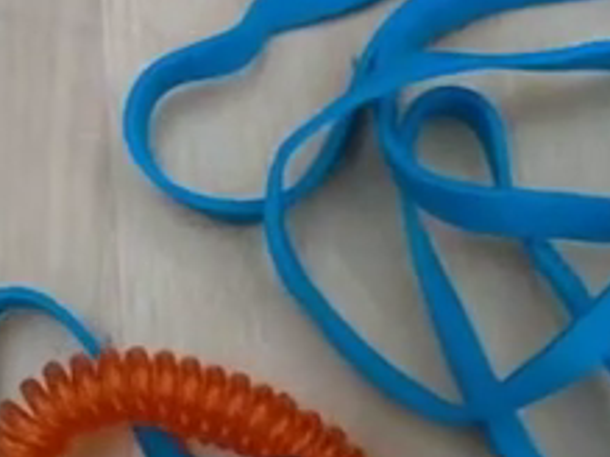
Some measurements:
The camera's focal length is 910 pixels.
Prompt: What's the spatial distance between the surface at (207, 332) and the surface at (402, 252)? Roughly is fine.
Response: About 3 centimetres

Prompt: please estimate depth for the surface at (421, 196)
Roughly is fine.
Response: About 11 centimetres

Prompt: What is the distance between the camera and the surface at (221, 274)? Roughly is fine.
Response: About 12 centimetres

Prompt: Please report the distance between the lens and the surface at (277, 93). Roughly is fine.
Response: About 12 centimetres

Prompt: Can you tell how far the surface at (137, 151) is from the camera? Roughly is fine.
Response: About 12 centimetres

Prompt: How far from the surface at (221, 274) is the surface at (421, 196)? Roughly is fine.
Response: About 3 centimetres

